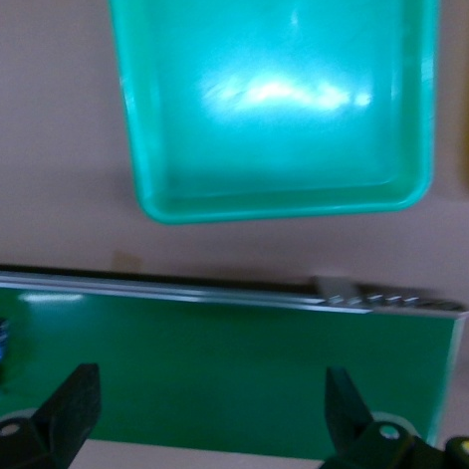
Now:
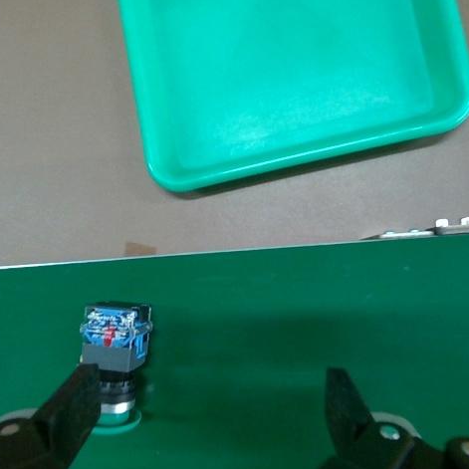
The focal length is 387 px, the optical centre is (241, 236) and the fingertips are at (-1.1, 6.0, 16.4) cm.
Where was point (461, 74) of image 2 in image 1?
[421, 166]
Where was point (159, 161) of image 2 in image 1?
[150, 195]
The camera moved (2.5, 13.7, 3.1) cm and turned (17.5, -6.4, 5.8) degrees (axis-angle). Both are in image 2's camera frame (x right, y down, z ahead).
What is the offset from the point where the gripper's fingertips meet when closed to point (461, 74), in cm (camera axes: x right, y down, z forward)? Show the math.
In image 1: (421, 166)
Lens distortion: small
Without the rotation = (421, 166) rotated by (-17.5, 6.4, -5.8) degrees = (471, 264)
Shift in y = 264 - 74 = 190 px
Pixels from centre = 264 - 236 = 28 px
Depth = (focal length * move down - pixels from centre * move ahead) / shift = (387 * 13.7 - 28 * 3.1) / 190 = (5301.9 - 86.8) / 190 = 5215.1 / 190 = 27.4 cm
Right of the camera ≈ 15.8 cm
Down from the camera ≈ -11.7 cm
Offset = (right, down, depth) - fingertips = (15.8, -11.7, 27.4) - (-1.1, 6.0, 16.4) = (16.9, -17.7, 11.0) cm
Between the fingers? no
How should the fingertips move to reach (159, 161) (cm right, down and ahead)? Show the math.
In image 1: (150, 195)
Lens distortion: small
Without the rotation = (150, 195) rotated by (-17.5, 6.4, -5.8) degrees = (196, 321)
Shift in y = 321 - 161 = 160 px
Pixels from centre = 321 - 236 = 85 px
Depth = (focal length * move down - pixels from centre * move ahead) / shift = (387 * 13.7 - 85 * 3.1) / 160 = (5301.9 - 263.5) / 160 = 5038.4 / 160 = 31.5 cm
Right of the camera = (x - centre x) * depth / focal length = (159 - 241) * 31.5 / 387 = -6.7 cm
Down from the camera = (y - centre y) * depth / focal length = (161 - 236) * 31.5 / 387 = -6.1 cm
Offset = (right, down, depth) - fingertips = (-6.7, -6.1, 31.5) - (-1.1, 6.0, 16.4) = (-5.6, -12.1, 15.1) cm
Between the fingers? no
